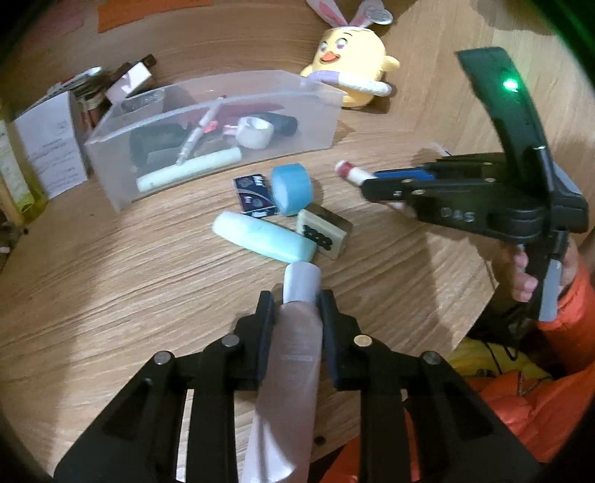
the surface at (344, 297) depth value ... 140 millimeters
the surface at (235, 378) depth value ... 65 millimeters
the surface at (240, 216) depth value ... 159 millimeters
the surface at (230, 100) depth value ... 160 millimeters
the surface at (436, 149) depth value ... 321 millimeters
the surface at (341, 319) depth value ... 94 millimeters
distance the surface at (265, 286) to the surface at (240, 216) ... 54 millimeters
